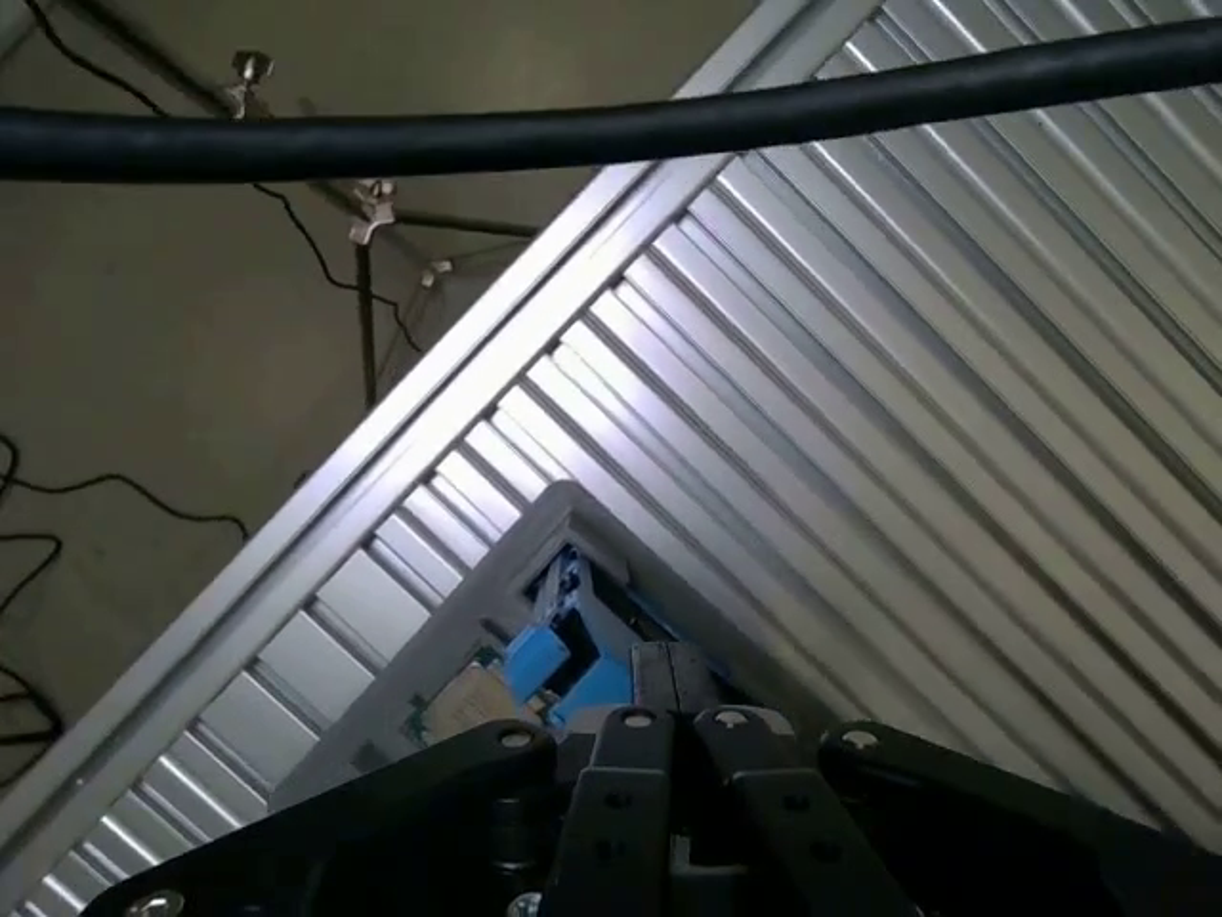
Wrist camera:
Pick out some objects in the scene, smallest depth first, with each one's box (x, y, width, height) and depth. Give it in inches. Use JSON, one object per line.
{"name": "blue plastic object", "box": [504, 625, 67, 80], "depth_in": 6.9}
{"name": "blue plastic object", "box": [548, 657, 84, 69], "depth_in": 7.0}

